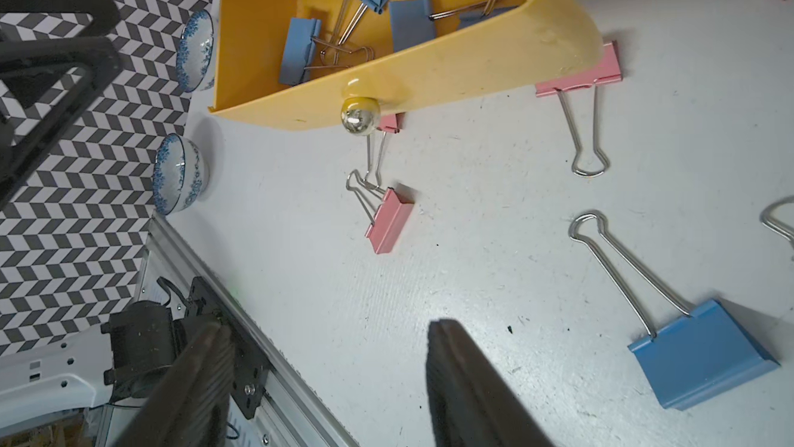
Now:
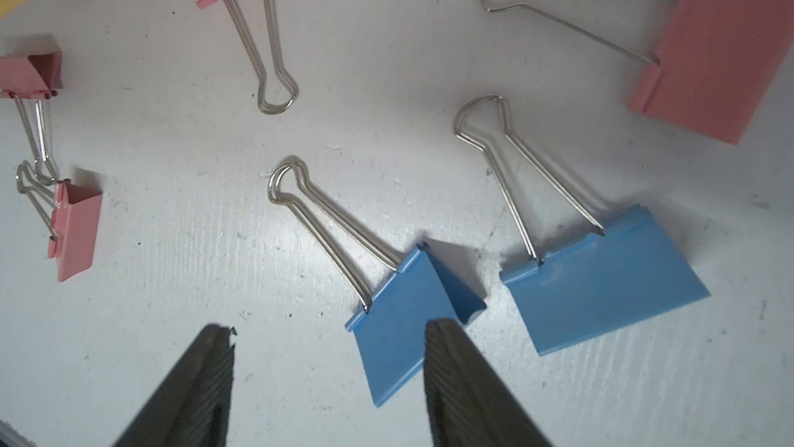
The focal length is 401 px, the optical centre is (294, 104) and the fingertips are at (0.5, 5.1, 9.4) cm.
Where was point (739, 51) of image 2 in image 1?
out of view
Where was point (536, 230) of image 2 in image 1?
out of view
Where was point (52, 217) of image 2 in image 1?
[378, 209]
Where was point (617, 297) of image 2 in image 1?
out of view
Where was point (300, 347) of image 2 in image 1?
[573, 357]
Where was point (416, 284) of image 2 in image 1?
[708, 328]
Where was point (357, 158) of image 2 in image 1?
[658, 223]
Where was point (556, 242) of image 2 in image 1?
out of view
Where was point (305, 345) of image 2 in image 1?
[579, 357]
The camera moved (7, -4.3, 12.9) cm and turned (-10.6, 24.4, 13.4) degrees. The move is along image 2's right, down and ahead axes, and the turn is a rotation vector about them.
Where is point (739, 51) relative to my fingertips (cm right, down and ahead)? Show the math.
Same point in image 1: out of view, so can't triangulate
Depth ≈ 10.8 cm
Right of the camera = (x − centre x) × depth / focal length = (739 − 294) × 10.8 / 401 = 12.0 cm
Down from the camera = (y − centre y) × depth / focal length = (51 − 104) × 10.8 / 401 = -1.4 cm
From the fingertips = (right, down, depth) − fingertips = (12.0, -1.4, 10.8) − (0.5, 5.1, 9.4) = (11.5, -6.5, 1.4) cm
Between the fingers? no
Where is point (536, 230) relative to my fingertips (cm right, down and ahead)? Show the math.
Same point in image 1: out of view, so can't triangulate
Depth ≈ 14.0 cm
Right of the camera ≈ 8.4 cm
Down from the camera ≈ 4.1 cm
From the fingertips = (right, down, depth) − fingertips = (8.4, 4.1, 14.0) − (0.5, 5.1, 9.4) = (7.9, -1.0, 4.6) cm
Between the fingers? no
